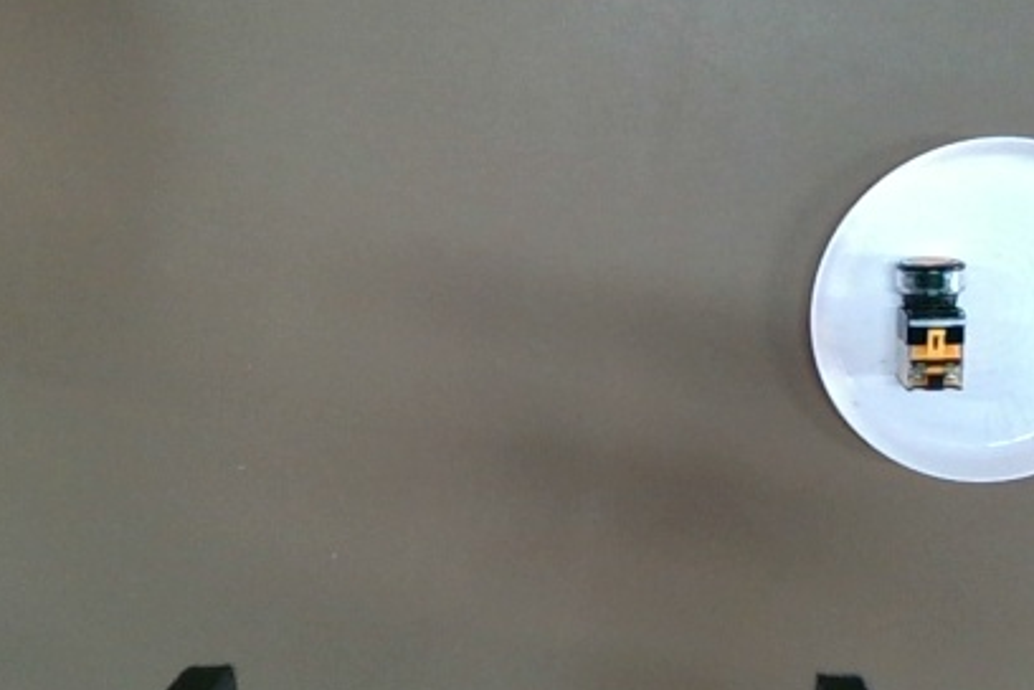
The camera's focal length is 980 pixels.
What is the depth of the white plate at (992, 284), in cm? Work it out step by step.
Actual size ≈ 18.5 cm
Opposite edges: (992, 138), (992, 480)
Size in pixels = 480 − 138 = 342 px
Distance from the camera = focal length × actual size ÷ size in pixels = 980 × 18.5 ÷ 342 = 53.0 cm
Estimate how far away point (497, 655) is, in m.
0.611
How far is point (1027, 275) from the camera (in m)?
0.523
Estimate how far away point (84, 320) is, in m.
0.591
